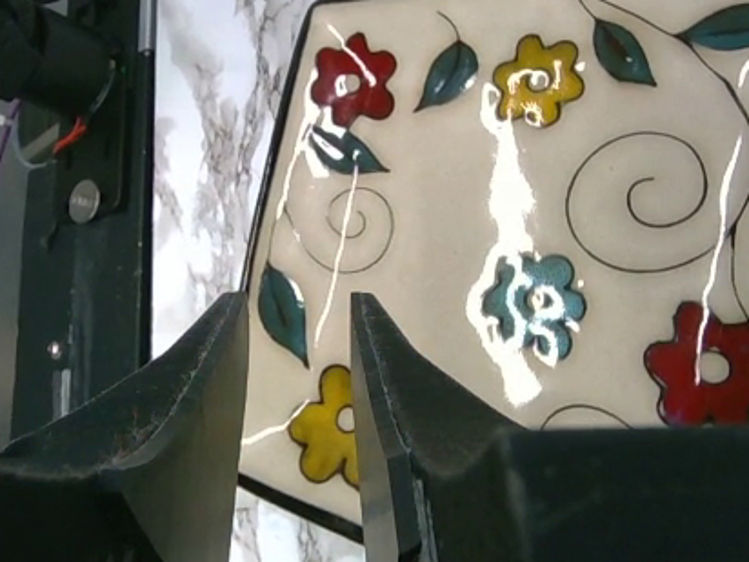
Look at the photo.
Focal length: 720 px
Question: The gripper tips — how far from the square flowered plate at (602,177)? Reply in plain English.
Answer: The Euclidean distance from the gripper fingertips to the square flowered plate at (602,177) is 138 millimeters.

